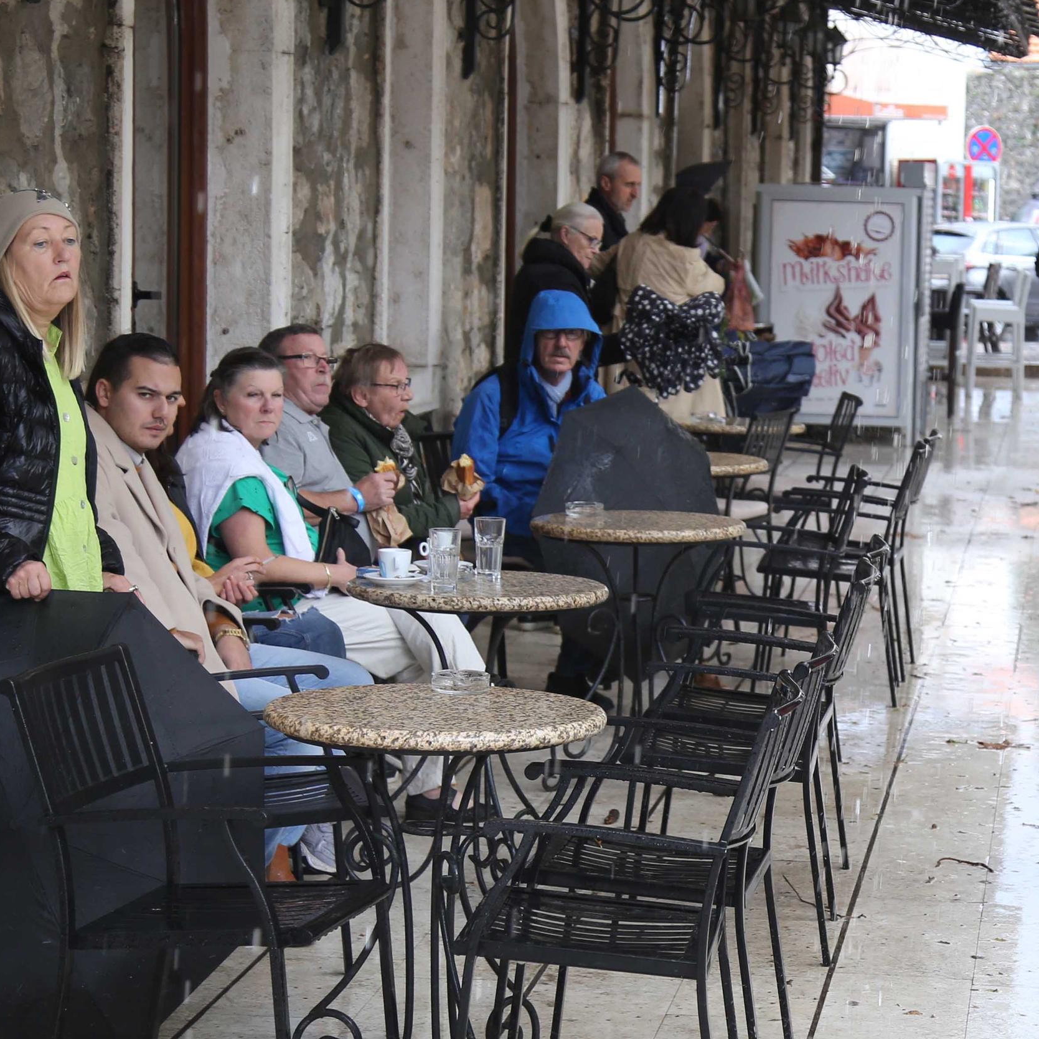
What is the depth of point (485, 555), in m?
5.32
